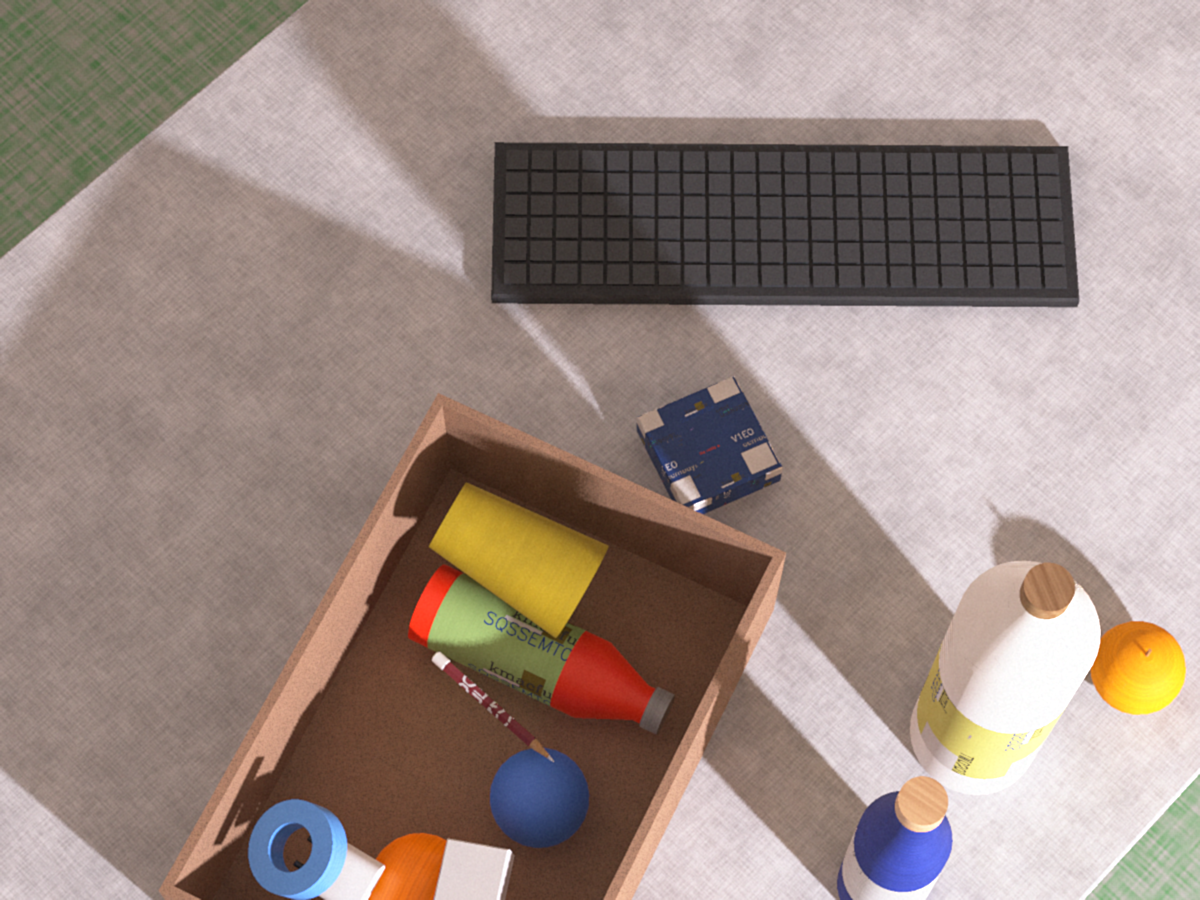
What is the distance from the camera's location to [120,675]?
1776mm

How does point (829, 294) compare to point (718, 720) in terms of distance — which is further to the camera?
point (829, 294)

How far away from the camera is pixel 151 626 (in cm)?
178.9

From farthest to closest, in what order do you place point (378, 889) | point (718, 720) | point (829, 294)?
point (829, 294), point (718, 720), point (378, 889)

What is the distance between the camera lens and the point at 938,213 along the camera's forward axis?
1897mm

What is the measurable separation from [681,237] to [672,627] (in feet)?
0.987

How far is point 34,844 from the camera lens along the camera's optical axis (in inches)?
68.12

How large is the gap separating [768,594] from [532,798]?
0.207 metres

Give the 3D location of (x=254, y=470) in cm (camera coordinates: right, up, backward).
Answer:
(-24.9, -1.5, -183.4)

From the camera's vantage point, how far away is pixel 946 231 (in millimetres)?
1890

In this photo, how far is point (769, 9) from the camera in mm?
1981

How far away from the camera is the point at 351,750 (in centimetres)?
175.3

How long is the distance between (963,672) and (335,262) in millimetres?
607

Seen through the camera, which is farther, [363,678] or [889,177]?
[889,177]

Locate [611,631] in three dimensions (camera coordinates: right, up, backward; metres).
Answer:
(0.008, -0.128, -1.787)

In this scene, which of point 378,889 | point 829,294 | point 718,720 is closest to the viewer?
point 378,889

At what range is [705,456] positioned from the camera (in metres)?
1.810

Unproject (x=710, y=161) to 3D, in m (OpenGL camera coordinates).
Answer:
(0.083, 0.217, -1.911)

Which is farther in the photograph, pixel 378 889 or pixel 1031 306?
pixel 1031 306

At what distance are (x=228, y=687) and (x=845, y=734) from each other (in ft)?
1.412

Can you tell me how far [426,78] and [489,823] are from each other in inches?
23.11

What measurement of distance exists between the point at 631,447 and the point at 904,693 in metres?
0.265

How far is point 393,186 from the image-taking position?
6.302ft
